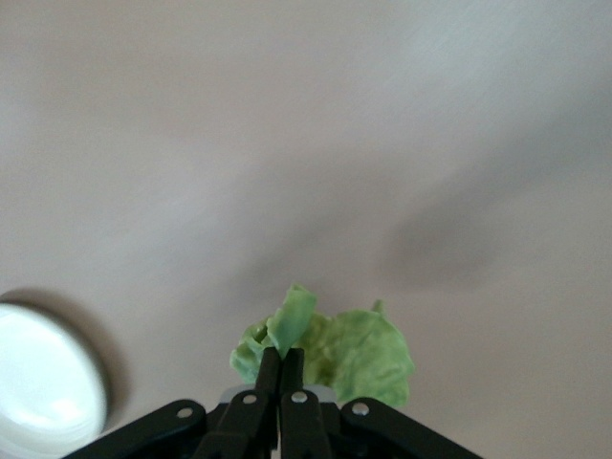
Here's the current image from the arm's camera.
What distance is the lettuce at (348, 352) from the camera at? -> approximately 16.3 cm
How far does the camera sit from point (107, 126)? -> approximately 33.1 cm
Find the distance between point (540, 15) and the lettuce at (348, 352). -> approximately 25.7 cm
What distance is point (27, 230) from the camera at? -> approximately 38.1 cm
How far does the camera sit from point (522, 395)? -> approximately 33.0 cm
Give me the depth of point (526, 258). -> approximately 29.5 cm
